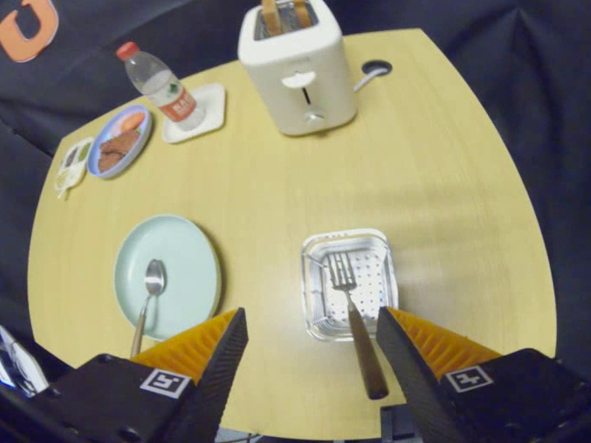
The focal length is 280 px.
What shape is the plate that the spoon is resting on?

The plate is round.

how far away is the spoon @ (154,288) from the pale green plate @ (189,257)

3.2 inches

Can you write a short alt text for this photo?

A two-fingered gripper reaches over a table set with a toaster, a bottle, dishes and cutlery.

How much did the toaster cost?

The photo can't show what the toaster cost, so I can't tell.

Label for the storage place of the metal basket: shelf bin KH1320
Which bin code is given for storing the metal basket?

Bin KH1320

